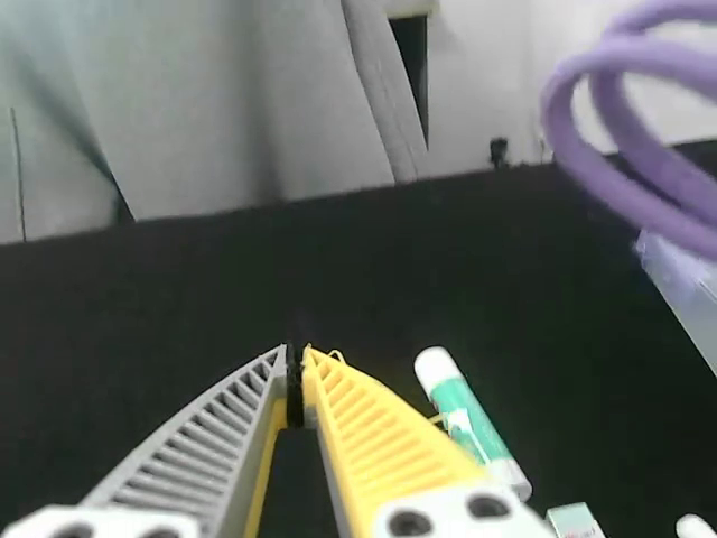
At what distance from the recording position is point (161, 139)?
455 mm

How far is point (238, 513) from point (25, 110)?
1.560 feet

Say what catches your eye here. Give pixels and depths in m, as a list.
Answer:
- white-and-green glue stick [462, 423]: 0.231 m

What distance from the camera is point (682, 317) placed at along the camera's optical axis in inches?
11.78

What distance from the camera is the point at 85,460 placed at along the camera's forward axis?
25.9 cm

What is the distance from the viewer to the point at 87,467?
0.255m

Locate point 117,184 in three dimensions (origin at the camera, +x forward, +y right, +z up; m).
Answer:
(0.473, -0.212, 0.073)

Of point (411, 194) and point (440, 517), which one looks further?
point (411, 194)

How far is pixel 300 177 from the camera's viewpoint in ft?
1.597

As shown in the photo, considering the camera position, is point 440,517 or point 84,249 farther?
point 84,249

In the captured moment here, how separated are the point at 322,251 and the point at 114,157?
0.216m

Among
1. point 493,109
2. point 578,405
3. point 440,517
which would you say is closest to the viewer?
point 440,517

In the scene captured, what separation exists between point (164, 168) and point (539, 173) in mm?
344

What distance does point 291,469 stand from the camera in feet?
0.803

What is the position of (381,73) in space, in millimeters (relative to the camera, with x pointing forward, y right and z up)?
(466, 32, 173)

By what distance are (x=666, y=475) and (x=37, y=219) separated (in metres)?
0.512

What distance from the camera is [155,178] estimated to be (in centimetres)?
47.2

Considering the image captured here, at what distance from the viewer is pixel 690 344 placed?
0.927 feet
